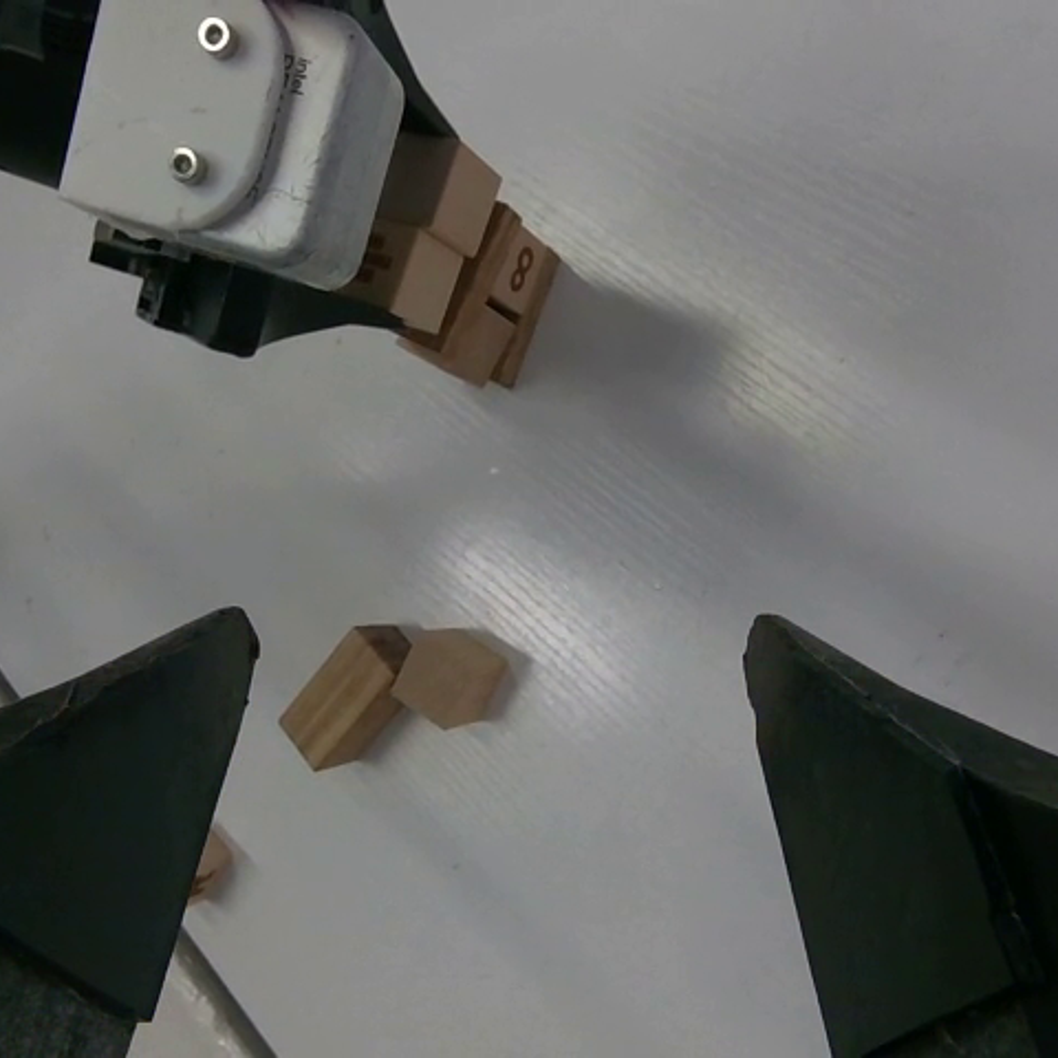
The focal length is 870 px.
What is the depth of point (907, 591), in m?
0.302
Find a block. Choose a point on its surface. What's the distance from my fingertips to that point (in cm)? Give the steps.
Where the fingertips would meet: at (495, 632), depth ~ 14.9 cm
Block: at (344, 706), depth ~ 36.3 cm
Ahead = object depth - fingertip depth = 36.3 - 14.9 = 21.4 cm
Right of the fingertips ~ -7.1 cm
Down from the fingertips ~ 5.8 cm
Distance = sqrt(ahead**2 + right**2 + down**2) = sqrt(21.4**2 + (-7.1)**2 + 5.8**2) = 23.3 cm
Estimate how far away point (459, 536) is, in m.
0.379
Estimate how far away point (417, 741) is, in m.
0.380
